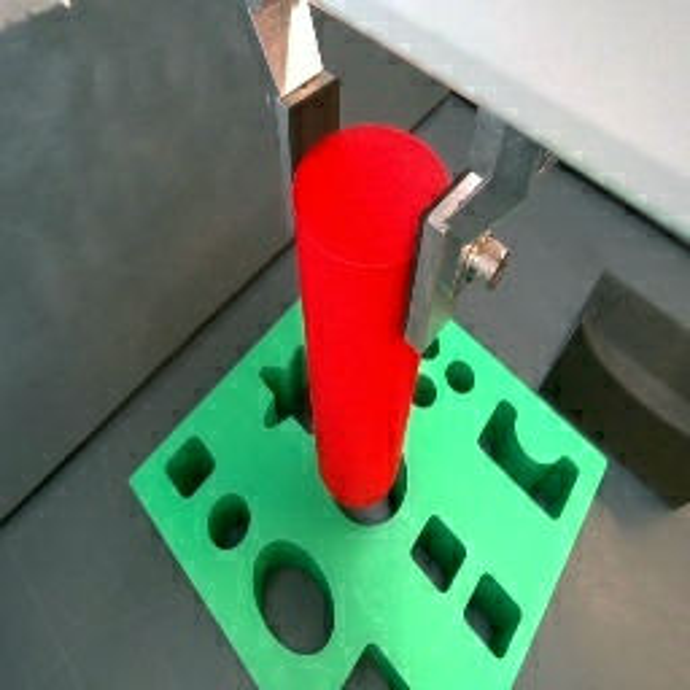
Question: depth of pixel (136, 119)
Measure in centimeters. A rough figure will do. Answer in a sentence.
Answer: The camera sees pixel (136, 119) at a depth of 33 centimeters.

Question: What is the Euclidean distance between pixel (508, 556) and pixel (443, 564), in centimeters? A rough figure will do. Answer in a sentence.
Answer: The vector from pixel (508, 556) to pixel (443, 564) has a length of 5 centimeters.

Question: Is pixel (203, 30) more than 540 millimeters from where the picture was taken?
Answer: No.

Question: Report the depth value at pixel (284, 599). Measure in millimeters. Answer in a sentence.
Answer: The distance from the camera to pixel (284, 599) is 285 millimeters.

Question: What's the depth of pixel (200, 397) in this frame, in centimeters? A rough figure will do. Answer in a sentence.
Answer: The camera sees pixel (200, 397) at a depth of 35 centimeters.

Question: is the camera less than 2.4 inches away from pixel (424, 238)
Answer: No.

